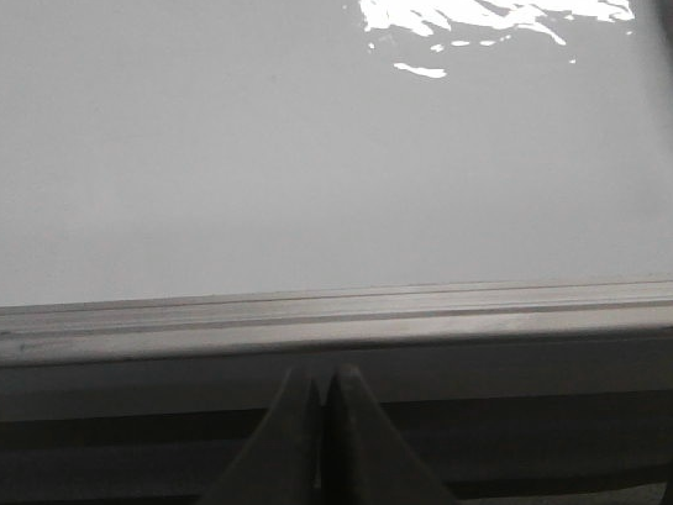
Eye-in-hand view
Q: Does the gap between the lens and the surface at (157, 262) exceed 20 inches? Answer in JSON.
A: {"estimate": false}
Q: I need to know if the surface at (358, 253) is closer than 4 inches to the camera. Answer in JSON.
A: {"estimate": false}
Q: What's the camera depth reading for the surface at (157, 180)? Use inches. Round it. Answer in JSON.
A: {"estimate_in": 8}
